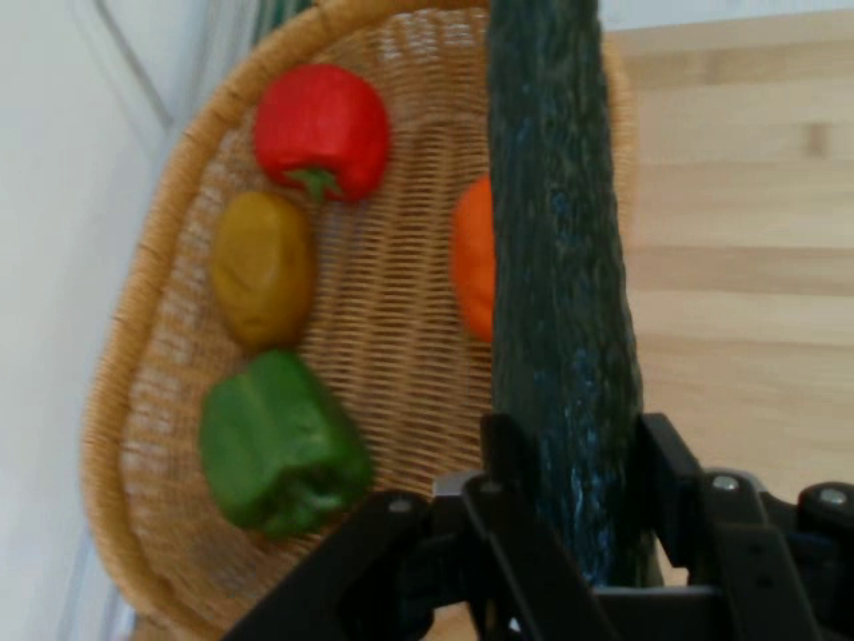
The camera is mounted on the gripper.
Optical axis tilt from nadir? 33 degrees
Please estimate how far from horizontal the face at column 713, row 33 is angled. 0 degrees
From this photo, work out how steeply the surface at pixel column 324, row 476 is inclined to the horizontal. 75 degrees
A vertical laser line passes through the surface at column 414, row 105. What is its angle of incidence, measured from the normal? 25 degrees
